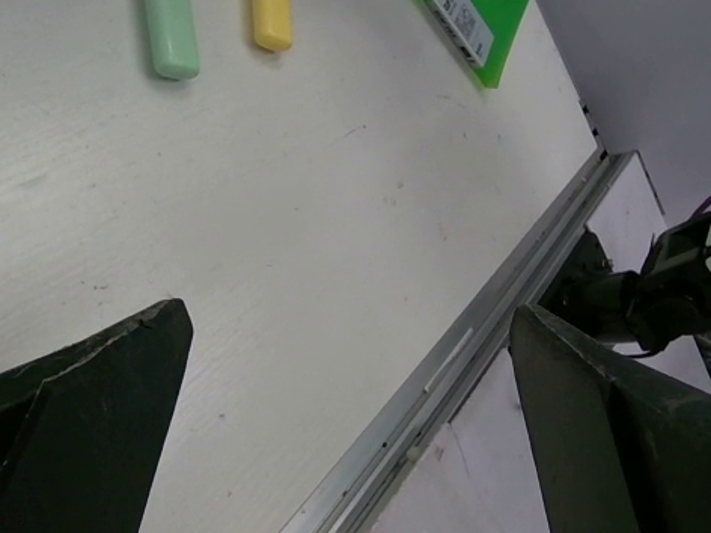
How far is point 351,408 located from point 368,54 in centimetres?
24.6

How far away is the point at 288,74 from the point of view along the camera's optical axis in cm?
36.7

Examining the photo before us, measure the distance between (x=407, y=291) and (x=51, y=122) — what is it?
0.237 meters

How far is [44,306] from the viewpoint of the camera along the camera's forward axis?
0.831ft

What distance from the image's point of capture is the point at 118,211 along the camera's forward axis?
281mm

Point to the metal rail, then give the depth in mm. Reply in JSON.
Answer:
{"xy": [470, 351], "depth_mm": 444}

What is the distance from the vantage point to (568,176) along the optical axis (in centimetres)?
59.8

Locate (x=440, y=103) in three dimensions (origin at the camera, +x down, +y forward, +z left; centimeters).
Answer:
(-13.1, 46.9, -6.8)

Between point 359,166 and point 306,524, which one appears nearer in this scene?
point 306,524

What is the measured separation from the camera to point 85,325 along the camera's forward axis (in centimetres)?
26.3

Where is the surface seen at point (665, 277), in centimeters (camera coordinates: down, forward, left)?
(0.9, 44.3, -23.5)

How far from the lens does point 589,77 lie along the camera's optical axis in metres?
0.693

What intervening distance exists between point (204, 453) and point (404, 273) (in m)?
0.181

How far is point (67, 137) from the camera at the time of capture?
270 millimetres

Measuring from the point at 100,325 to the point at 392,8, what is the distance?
1.057ft

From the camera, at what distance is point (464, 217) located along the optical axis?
0.466 metres

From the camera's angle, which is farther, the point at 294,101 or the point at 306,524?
the point at 294,101

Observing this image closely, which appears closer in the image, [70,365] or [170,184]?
[70,365]
